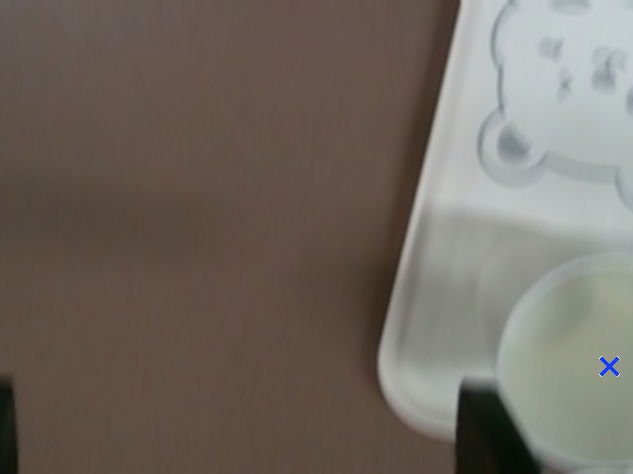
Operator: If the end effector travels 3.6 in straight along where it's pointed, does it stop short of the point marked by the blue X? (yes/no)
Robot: Yes
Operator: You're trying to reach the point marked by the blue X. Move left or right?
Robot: Hmm, right.
